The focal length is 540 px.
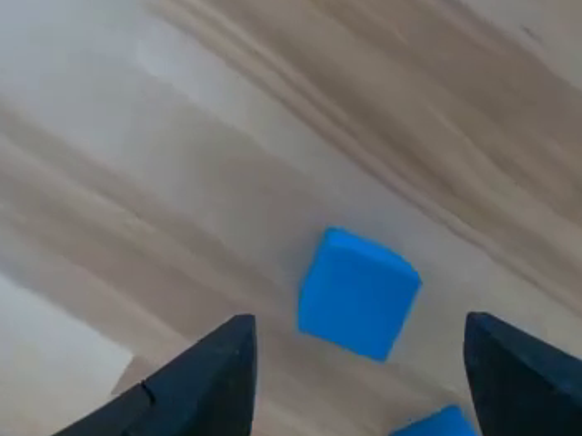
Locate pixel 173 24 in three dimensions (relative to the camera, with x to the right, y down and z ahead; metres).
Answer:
(-0.038, -0.063, 0.180)

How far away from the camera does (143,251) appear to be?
0.625 ft

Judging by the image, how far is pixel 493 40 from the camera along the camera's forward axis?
7.09 inches

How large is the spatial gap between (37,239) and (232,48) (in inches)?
3.70

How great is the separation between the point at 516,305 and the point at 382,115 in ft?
0.28

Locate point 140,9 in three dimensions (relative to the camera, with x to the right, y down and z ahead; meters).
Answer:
(-0.049, -0.067, 0.179)

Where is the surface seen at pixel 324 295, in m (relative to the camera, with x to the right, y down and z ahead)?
(0.011, 0.025, 0.170)

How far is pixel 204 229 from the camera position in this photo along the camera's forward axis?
0.621ft

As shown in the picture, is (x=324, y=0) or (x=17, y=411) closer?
(x=324, y=0)

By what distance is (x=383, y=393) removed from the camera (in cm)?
19.8

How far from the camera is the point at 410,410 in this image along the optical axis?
0.20 meters

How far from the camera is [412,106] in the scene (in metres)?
0.18

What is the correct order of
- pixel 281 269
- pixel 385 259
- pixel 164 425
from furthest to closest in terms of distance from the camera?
pixel 281 269 > pixel 385 259 > pixel 164 425

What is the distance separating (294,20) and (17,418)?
17.4 centimetres

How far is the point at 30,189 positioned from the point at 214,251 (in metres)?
0.07

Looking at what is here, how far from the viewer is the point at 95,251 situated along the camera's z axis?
0.625 feet

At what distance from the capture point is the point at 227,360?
0.269ft

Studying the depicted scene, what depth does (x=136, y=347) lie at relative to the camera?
0.20 m

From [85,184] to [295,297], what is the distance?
0.08 meters

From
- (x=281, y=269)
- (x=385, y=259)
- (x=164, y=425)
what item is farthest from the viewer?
(x=281, y=269)

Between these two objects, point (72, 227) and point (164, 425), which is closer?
point (164, 425)

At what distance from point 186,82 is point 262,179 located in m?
0.04
